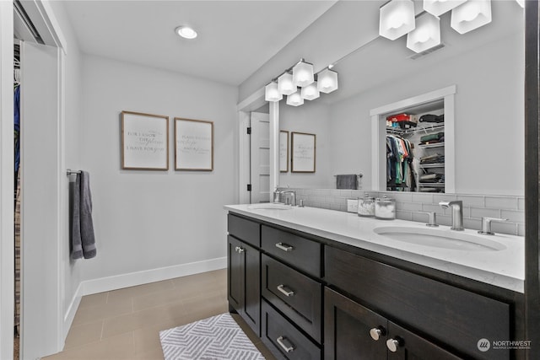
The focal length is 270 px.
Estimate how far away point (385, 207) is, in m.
1.447
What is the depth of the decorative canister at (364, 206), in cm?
155.5
